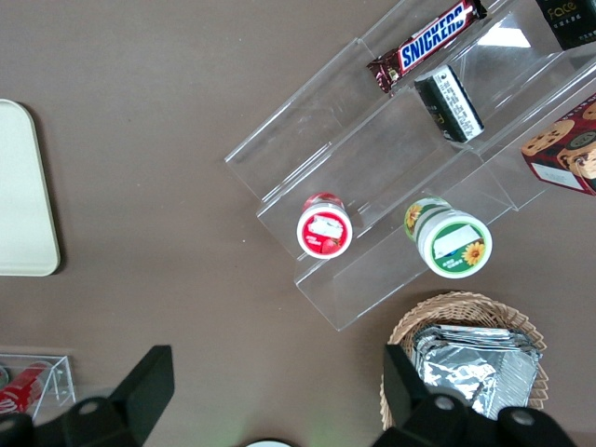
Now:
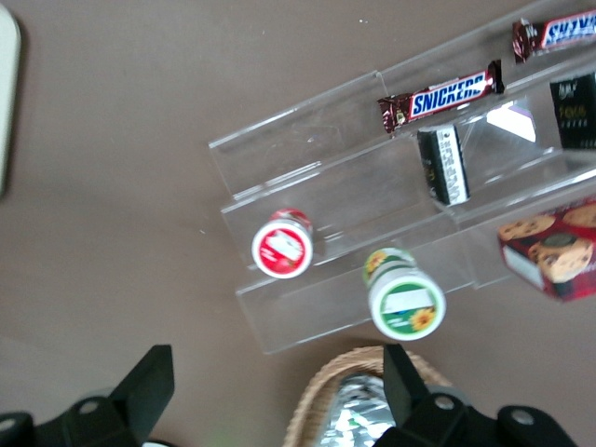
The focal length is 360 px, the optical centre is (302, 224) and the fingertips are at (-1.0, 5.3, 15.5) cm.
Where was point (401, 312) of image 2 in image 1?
[452, 252]
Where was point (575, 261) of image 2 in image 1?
out of view
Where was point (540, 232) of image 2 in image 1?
[563, 137]
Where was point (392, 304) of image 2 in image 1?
[442, 248]
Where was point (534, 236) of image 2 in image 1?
[558, 142]
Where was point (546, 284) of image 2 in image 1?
[584, 183]
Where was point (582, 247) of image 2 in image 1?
out of view
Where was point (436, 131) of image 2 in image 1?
[432, 76]
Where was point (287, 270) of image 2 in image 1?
[334, 249]
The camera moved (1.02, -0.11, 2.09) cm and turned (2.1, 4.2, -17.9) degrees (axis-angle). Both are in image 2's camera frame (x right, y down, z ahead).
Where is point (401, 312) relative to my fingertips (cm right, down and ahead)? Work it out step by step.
In image 1: (452, 252)
Lens distortion: small
With the camera's turn undone = (452, 252) rotated by (-2.1, -4.2, 17.9) degrees = (406, 304)
Disparity in y = 304 − 312 = -8 px, too small to triangulate
Depth by eye ≈ 27.5 cm
Right of the camera = (x − centre x) × depth / focal length = (401 − 302) × 27.5 / 360 = 7.6 cm
Down from the camera = (y − centre y) × depth / focal length = (312 − 224) × 27.5 / 360 = 6.7 cm
Offset = (right, down, depth) − fingertips = (7.6, 6.7, 27.5) − (-1.0, 5.3, 15.5) = (8.6, 1.4, 12.0) cm
Is that point where the fingertips would close? no
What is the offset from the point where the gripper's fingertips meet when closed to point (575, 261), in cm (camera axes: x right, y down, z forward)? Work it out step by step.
In image 1: out of view, so can't triangulate
Depth by eye ≈ 25.9 cm
Right of the camera ≈ 19.9 cm
Down from the camera ≈ 2.7 cm
Offset = (right, down, depth) − fingertips = (19.9, 2.7, 25.9) − (-1.0, 5.3, 15.5) = (20.9, -2.6, 10.4) cm
Is that point where the fingertips would close? no
